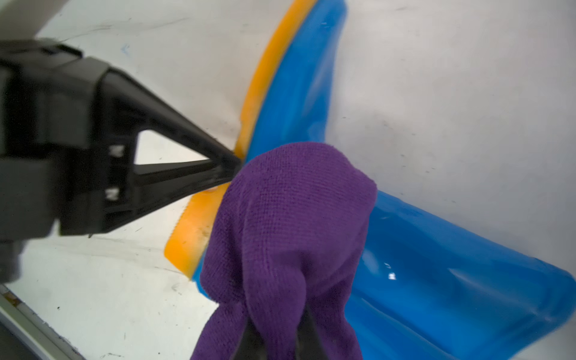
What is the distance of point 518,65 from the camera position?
0.180m

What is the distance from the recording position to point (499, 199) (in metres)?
0.170

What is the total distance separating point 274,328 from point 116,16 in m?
0.358

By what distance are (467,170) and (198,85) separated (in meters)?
0.274

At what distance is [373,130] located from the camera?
191mm

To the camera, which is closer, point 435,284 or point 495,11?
point 435,284

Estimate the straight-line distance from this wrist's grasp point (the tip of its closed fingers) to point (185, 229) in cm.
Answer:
9.2

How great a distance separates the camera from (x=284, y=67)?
0.133m

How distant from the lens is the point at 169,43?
23.3cm

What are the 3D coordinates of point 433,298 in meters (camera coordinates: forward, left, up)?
(0.162, -0.123, -0.089)

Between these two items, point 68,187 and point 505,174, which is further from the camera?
point 505,174

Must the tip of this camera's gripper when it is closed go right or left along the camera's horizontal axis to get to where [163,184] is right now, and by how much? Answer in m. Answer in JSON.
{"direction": "left", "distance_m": 0.073}

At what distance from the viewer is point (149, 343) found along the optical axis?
0.653 feet

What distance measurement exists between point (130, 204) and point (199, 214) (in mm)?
49

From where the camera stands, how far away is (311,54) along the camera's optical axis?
0.456 feet

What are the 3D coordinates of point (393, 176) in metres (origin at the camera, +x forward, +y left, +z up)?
(0.184, -0.102, 0.003)

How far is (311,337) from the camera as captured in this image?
64 millimetres

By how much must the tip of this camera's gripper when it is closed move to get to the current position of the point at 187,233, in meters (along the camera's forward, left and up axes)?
(0.052, 0.073, 0.015)

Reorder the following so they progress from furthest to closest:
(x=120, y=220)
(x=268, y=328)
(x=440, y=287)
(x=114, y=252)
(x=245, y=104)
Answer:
(x=114, y=252) → (x=440, y=287) → (x=245, y=104) → (x=120, y=220) → (x=268, y=328)

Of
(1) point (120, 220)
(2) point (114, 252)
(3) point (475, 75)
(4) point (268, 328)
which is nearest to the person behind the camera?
(4) point (268, 328)

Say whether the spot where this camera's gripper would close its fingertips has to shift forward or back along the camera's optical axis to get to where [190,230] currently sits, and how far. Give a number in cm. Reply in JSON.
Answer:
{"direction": "forward", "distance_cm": 5.1}

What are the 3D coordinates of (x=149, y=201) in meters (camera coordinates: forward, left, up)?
(0.109, 0.071, -0.011)

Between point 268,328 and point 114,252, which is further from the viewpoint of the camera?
point 114,252

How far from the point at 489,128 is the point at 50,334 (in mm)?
474

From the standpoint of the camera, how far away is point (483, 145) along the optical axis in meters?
0.176

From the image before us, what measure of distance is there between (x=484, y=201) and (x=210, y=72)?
286 mm

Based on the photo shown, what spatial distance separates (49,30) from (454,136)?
48.4 centimetres
